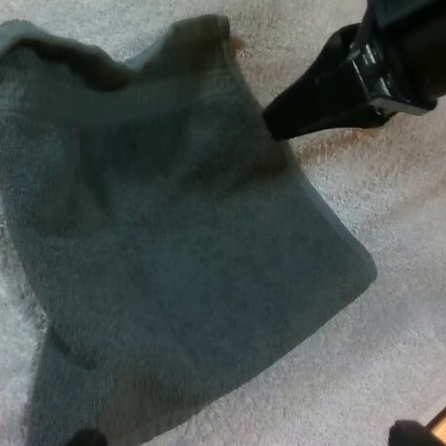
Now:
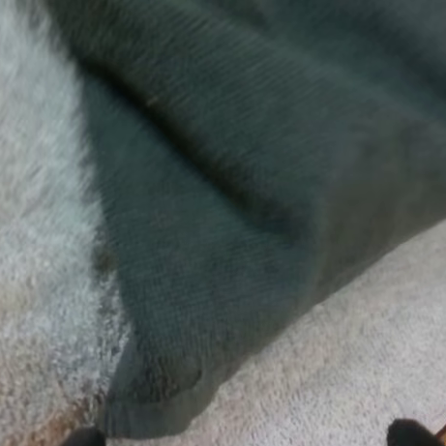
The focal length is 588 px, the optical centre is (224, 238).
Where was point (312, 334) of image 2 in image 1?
[246, 416]
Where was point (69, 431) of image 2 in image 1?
out of view
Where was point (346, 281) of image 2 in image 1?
[268, 377]
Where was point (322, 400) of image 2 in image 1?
out of view
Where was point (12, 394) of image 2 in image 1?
out of view
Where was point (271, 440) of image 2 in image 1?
out of view
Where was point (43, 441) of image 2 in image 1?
out of view
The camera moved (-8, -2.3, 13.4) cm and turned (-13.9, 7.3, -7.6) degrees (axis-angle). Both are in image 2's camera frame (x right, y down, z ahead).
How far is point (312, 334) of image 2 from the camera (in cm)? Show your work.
In image 1: (246, 416)
Lens distortion: small
With the camera's turn undone = (246, 416) rotated by (13.9, -7.3, 7.6) degrees = (158, 265)
Disparity in x = 158 - 312 = -154 px
Pixels from centre = 158 - 224 = -66 px
Depth = (focal length * move right - pixels from centre * move ahead) / disparity = (588 * (-8) - (-66) * 13.4) / (-154) = (-4704 - (-884.4)) / (-154) = -3819.6 / (-154) = 24.8 cm
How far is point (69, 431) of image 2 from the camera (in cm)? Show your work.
In image 1: out of view, so can't triangulate
Estimated depth: about 20.4 cm
